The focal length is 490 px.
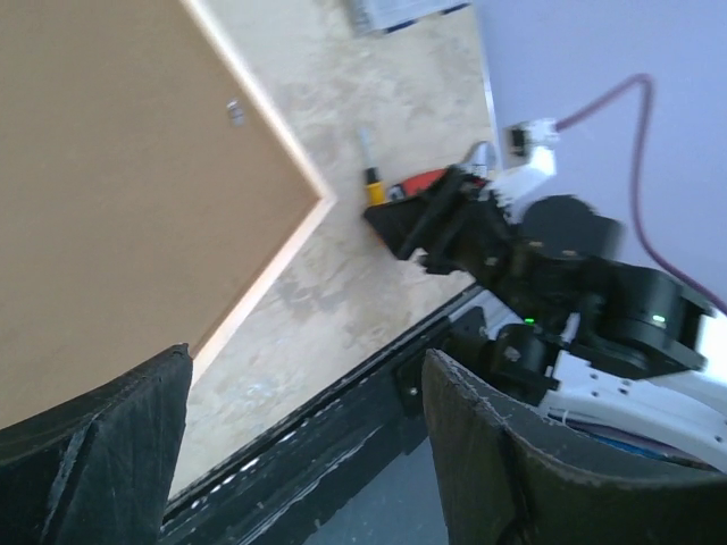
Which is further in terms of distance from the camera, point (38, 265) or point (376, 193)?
point (376, 193)

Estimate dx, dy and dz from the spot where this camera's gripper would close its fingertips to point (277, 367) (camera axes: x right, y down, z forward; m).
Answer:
(-0.064, 0.063, 0.305)

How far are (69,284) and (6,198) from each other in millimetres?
66

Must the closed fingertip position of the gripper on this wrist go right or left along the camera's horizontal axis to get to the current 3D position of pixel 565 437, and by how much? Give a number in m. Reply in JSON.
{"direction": "right", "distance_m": 0.051}

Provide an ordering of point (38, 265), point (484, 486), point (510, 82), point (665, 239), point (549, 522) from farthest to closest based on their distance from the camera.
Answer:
point (510, 82), point (665, 239), point (38, 265), point (484, 486), point (549, 522)

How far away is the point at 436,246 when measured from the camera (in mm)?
452

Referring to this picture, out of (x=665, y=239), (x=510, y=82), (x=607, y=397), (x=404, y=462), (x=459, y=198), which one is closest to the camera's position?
(x=459, y=198)

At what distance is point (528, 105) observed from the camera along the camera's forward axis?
0.76 meters

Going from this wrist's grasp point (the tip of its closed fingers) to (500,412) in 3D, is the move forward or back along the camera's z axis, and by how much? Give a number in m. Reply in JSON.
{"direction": "back", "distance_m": 0.052}

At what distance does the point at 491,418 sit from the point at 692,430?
1.638ft

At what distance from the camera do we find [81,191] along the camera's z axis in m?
0.32

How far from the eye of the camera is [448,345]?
61.9 cm

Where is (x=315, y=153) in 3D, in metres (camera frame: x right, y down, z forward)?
(-0.048, -0.117, 0.482)

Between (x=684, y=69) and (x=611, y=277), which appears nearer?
(x=611, y=277)

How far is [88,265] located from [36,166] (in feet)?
0.23

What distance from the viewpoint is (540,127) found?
42.9cm

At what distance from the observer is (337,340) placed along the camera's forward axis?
1.670ft

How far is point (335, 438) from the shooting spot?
1.677ft

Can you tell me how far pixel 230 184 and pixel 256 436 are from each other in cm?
22.5

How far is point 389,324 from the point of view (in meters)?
0.57

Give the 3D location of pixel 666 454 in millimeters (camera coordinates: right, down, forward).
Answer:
(309, 186, 512)

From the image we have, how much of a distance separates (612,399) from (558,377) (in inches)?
2.11

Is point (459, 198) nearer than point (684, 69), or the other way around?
point (459, 198)

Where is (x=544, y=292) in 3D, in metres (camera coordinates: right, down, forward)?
(0.139, 0.015, 0.385)

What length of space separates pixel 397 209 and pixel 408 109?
0.552ft

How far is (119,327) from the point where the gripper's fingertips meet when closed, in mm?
249

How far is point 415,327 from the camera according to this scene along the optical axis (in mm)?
606
